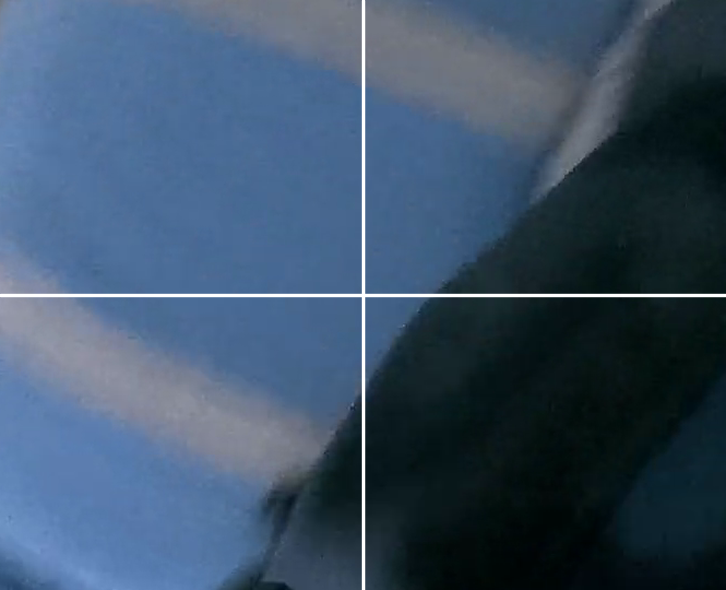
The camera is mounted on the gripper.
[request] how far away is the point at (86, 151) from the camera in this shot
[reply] Approx. 40.5 cm.
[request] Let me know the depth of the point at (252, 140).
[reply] Approx. 41.3 cm.
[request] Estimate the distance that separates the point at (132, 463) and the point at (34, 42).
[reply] Approx. 24.7 cm.
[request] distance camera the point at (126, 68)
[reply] Approx. 39.4 cm.
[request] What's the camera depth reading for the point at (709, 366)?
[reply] Approx. 15.4 cm.
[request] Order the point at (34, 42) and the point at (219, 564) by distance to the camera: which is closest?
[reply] The point at (34, 42).
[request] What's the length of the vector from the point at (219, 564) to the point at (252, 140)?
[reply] Approx. 25.3 cm.
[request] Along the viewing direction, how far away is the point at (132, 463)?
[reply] Approx. 46.5 cm.
